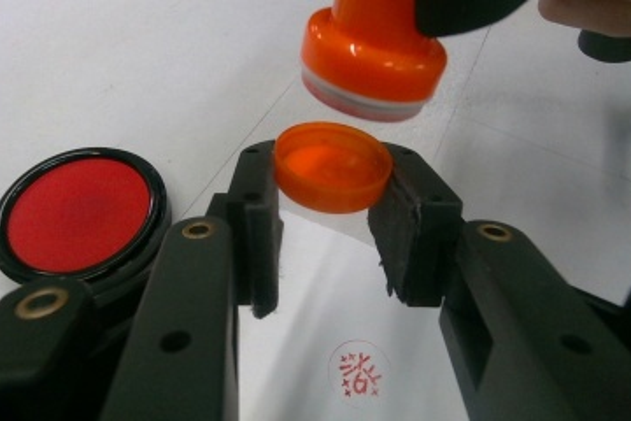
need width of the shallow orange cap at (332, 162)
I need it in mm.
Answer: 25 mm
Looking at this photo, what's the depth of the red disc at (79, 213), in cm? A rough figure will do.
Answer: 16 cm
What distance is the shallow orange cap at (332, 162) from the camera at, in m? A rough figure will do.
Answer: 0.09 m
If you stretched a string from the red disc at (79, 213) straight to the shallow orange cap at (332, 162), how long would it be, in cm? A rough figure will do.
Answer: 12 cm
